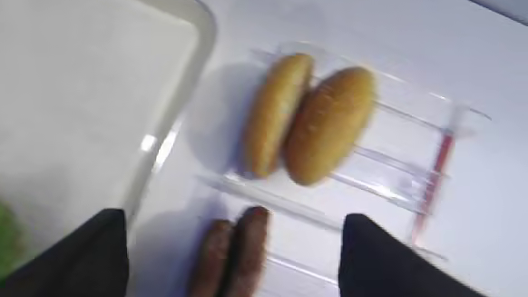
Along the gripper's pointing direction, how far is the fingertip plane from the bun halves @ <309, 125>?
17.9 cm
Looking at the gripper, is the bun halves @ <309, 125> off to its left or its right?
right
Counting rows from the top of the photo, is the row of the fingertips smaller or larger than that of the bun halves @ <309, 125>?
larger
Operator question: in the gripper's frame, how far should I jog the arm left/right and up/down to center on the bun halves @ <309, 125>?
4.9 cm right, then 3.1 cm down
